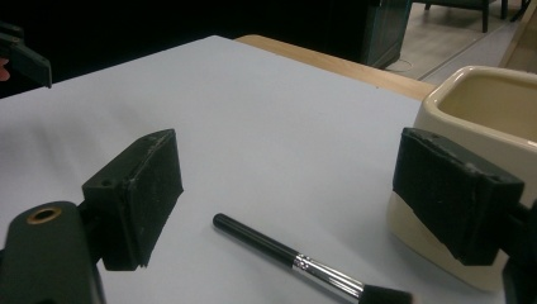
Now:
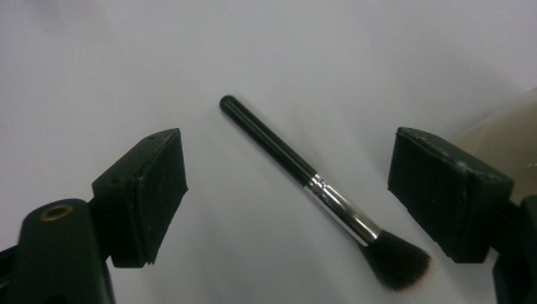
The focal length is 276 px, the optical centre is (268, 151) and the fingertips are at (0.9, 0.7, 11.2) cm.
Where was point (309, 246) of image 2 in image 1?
out of view
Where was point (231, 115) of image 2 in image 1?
[222, 227]
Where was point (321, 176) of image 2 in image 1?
[304, 255]
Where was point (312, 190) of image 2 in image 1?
[298, 267]
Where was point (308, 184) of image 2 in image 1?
[294, 262]
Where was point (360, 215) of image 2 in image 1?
[344, 277]
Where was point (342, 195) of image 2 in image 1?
[325, 265]
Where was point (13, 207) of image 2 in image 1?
out of view
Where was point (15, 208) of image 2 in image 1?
out of view
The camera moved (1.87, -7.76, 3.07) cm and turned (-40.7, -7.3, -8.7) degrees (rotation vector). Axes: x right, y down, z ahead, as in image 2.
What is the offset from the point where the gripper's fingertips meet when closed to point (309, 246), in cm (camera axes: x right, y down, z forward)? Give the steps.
Same point in image 1: out of view, so can't triangulate
Estimated depth ≈ 15.7 cm
Right of the camera = (x - centre x) × depth / focal length = (309 - 268) × 15.7 / 276 = 2.3 cm
Down from the camera = (y - centre y) × depth / focal length = (246 - 151) × 15.7 / 276 = 5.4 cm
From the fingertips = (right, down, depth) - fingertips = (2.3, 5.4, 15.7) - (0.9, 0.7, 11.2) = (1.4, 4.7, 4.5) cm
Between the fingers? no
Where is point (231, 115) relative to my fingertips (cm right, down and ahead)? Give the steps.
Same point in image 1: (222, 227)
Lens distortion: small
Corrected for the turn = (222, 227) rotated by (40.7, 7.3, 8.7) degrees = (262, 16)
Parallax in y = 16 - 115 = -99 px
Pixels from centre = 16 - 151 = -135 px
Depth = (focal length × move down - pixels from centre × move ahead) / parallax = (276 × (-7.76) - (-135) × 3.07) / (-99) = (-2141.76 - (-414.45)) / (-99) = -1727.31 / (-99) = 17.4 cm
Right of the camera = (x - centre x) × depth / focal length = (231 - 268) × 17.4 / 276 = -2.3 cm
Down from the camera = (y - centre y) × depth / focal length = (115 - 151) × 17.4 / 276 = -2.3 cm
From the fingertips = (right, down, depth) - fingertips = (-2.3, -2.3, 17.4) - (0.9, 0.7, 11.2) = (-3.2, -3.0, 6.2) cm
Between the fingers? no
